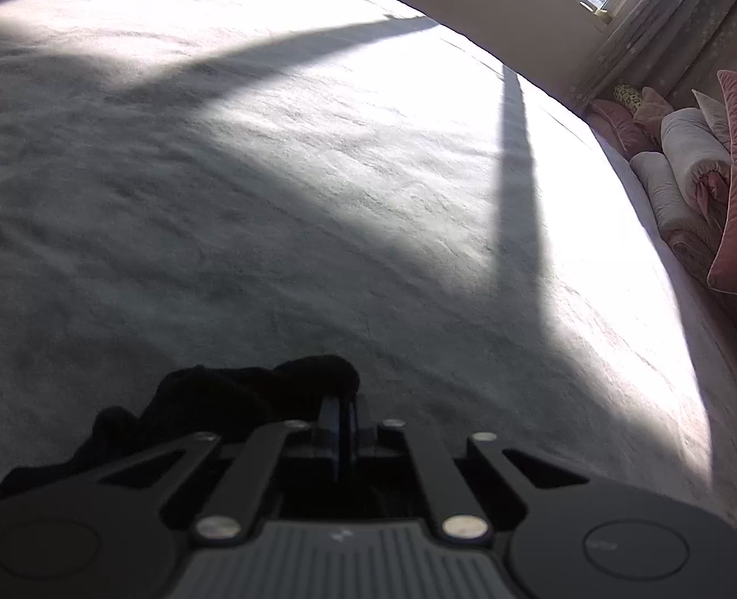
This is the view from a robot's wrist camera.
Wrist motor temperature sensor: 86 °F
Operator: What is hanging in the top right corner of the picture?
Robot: a curtain
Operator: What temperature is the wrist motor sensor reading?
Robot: The wrist motor sensor reads 86 °F.
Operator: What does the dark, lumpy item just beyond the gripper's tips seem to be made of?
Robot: soft fabric
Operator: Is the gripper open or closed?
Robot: closed, or nearly so
Operator: I'm checking: the bed seen at column 231, row 189 further than 6 inches from the camera? True or false?
Robot: True
Operator: Ranking the surface at column 225, row 195 and the surface at column 488, row 111 by distance from the camera, which comes out farther?
Robot: The surface at column 488, row 111
Operator: Depth estimate for the surface at column 359, row 212, please.
Robot: 11 inches
